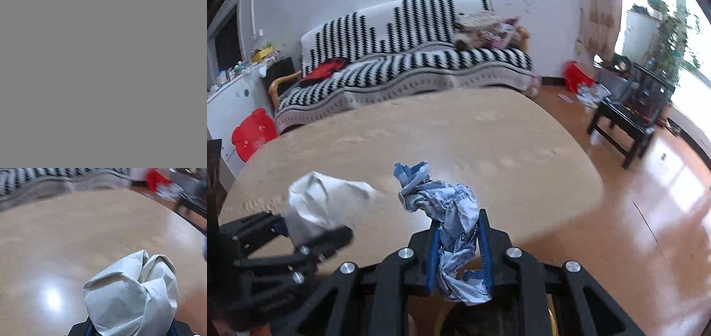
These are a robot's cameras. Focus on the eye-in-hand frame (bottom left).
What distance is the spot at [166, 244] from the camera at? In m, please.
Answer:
Roughly 0.367 metres.
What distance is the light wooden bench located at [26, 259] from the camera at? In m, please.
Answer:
Roughly 0.305 metres.
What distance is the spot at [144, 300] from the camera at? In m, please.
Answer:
Roughly 0.079 metres.
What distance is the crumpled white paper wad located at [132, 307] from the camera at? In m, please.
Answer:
Roughly 0.081 metres.
